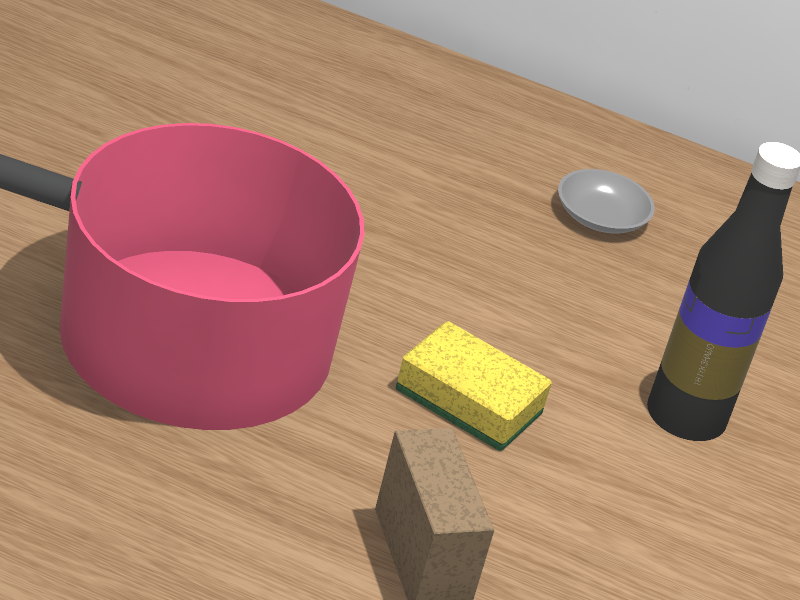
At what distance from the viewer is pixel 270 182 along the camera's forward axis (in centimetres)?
155.7

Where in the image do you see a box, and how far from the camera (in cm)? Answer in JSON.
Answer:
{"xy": [433, 516], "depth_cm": 132.8}

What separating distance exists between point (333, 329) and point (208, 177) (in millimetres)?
168

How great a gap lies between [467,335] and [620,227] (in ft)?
0.735

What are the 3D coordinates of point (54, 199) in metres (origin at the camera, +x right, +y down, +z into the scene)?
(-0.232, -0.068, 1.450)

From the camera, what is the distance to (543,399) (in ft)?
4.992

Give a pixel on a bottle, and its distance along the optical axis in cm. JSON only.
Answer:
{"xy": [726, 305], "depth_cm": 147.1}

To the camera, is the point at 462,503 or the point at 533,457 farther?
the point at 533,457

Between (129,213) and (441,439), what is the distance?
31.8 cm

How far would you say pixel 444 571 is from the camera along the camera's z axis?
1343mm

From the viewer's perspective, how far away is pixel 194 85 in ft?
5.844

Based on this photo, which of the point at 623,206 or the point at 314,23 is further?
the point at 314,23

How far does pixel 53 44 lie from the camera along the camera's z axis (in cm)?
178.9

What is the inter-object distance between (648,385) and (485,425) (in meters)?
0.156

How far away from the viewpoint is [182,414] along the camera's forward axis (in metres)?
1.448

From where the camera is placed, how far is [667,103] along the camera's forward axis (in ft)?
6.066

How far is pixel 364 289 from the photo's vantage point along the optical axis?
161.1 cm

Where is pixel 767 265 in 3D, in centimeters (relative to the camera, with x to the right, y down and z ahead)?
(24.9, -2.3, 145.9)

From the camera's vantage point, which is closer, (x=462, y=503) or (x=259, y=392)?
(x=462, y=503)
